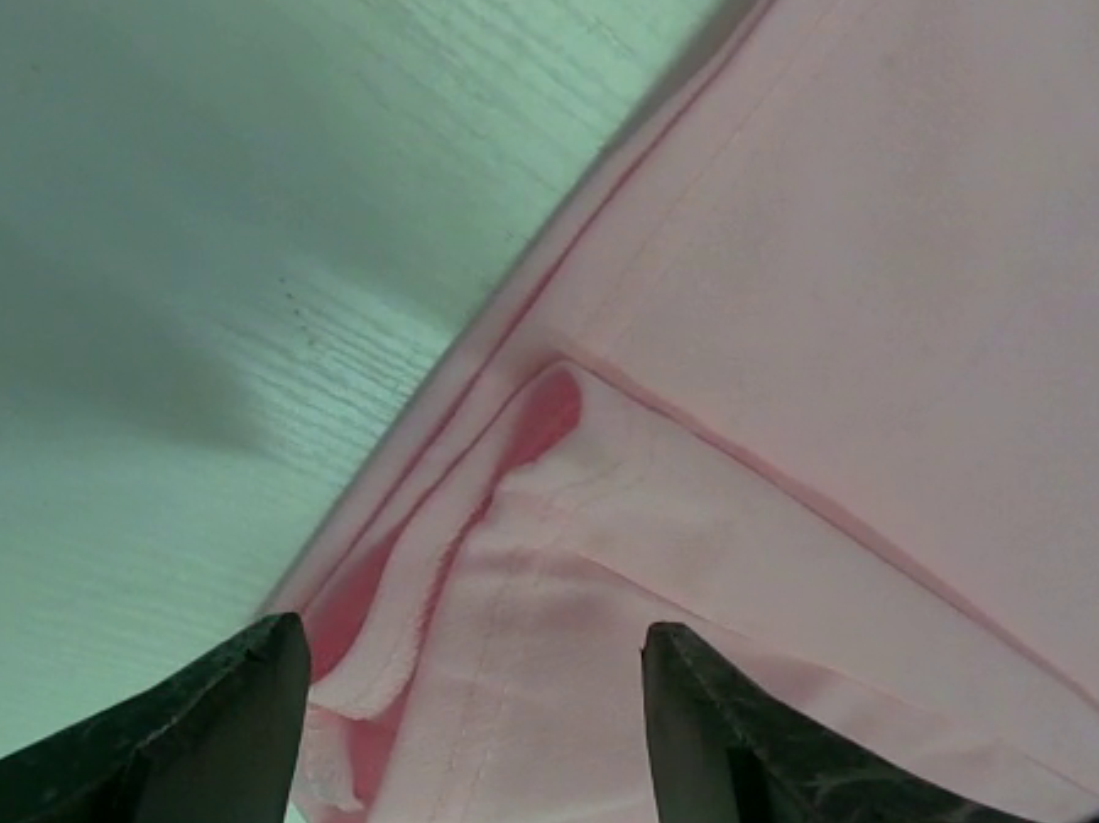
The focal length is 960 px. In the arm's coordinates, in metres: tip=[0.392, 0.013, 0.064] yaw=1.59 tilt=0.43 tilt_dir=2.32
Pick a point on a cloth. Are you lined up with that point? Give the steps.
Cloth: at (892, 378)
Spot straight below the gripper: (402, 493)
Error right in the image ≈ 0.105 m
Error up in the image ≈ 0.010 m
Image right, in the arm's axes = (cos(yaw), sin(yaw)) = (cos(1.59), sin(1.59)) = (-0.019, 1.000)
Image up, in the arm's axes = (-sin(yaw), cos(yaw)) = (-1.000, -0.019)
Move = error right × image right + error up × image up = 0.105 × (-0.019, 1.000) + 0.010 × (-1.000, -0.019) = (-0.012, 0.105) m
Goal = tip + move = (0.392, 0.013) + (-0.012, 0.105) = (0.380, 0.118) m
Length of the move = √((-0.012)² + 0.105²) = 0.106 m
Lined up (within 0.02 m)? 0.106 ≥ 0.02, so no
